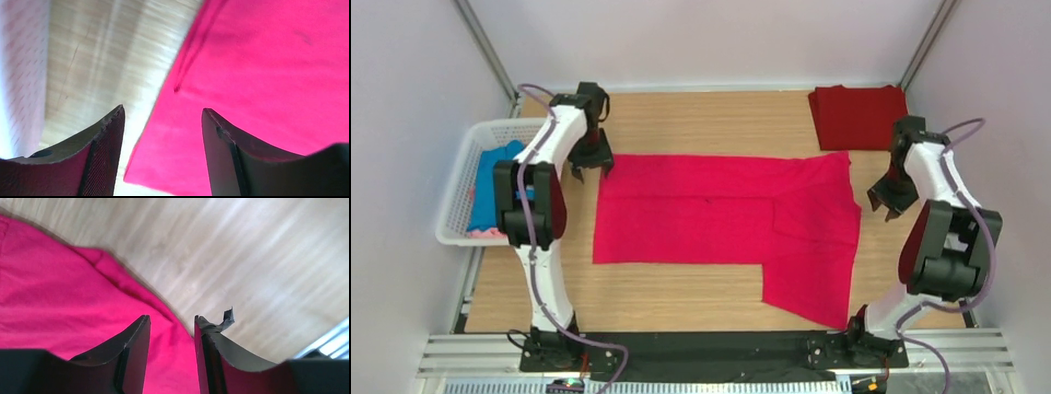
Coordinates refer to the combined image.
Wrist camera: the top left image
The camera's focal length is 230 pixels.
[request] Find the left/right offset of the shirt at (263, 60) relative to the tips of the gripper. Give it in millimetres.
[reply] right 77 millimetres
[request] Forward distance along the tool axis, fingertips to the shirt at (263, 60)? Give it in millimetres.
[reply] roughly 47 millimetres
